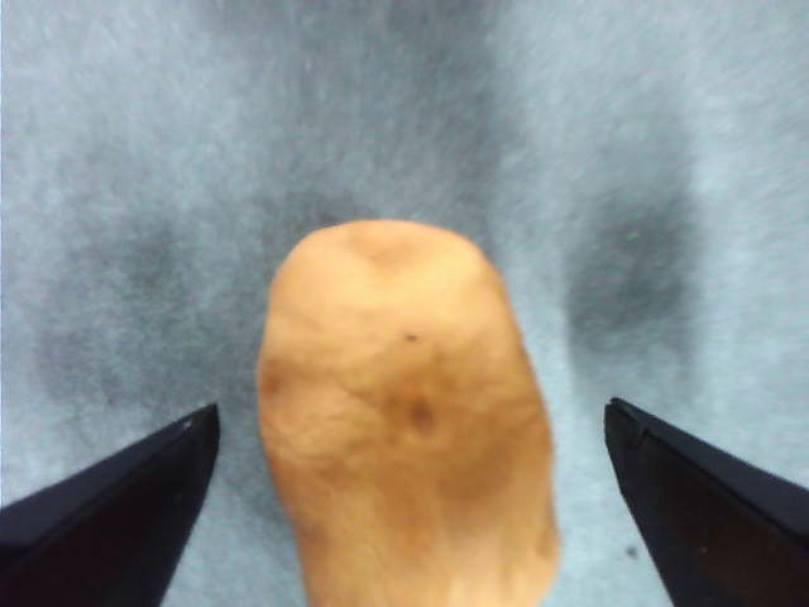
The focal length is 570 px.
the potato camera distance: 11 cm
